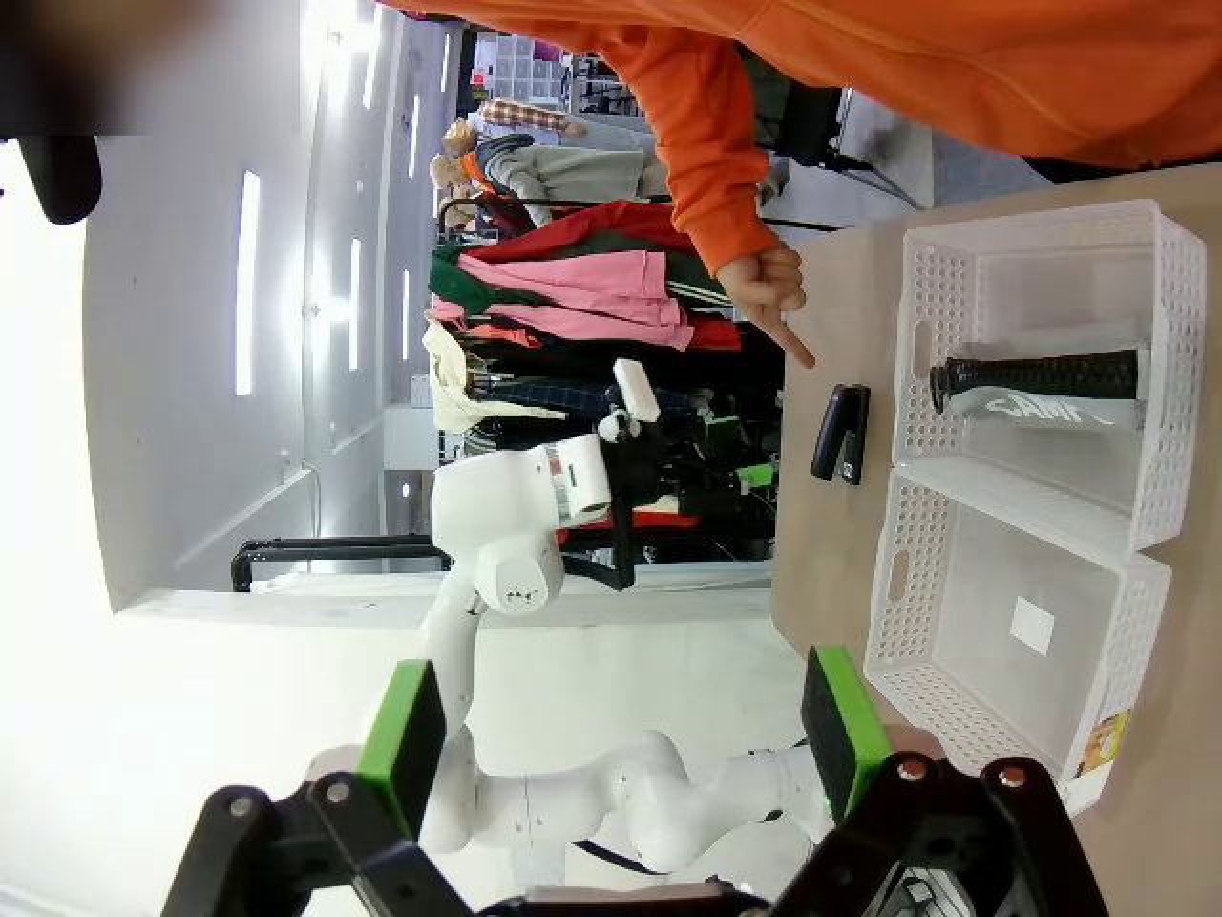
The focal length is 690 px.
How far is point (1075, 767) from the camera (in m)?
0.349
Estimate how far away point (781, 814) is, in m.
0.957
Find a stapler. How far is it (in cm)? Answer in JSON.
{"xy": [841, 434], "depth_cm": 77.9}
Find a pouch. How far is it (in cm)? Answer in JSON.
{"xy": [1041, 375], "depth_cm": 38.9}
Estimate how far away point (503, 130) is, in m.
4.099
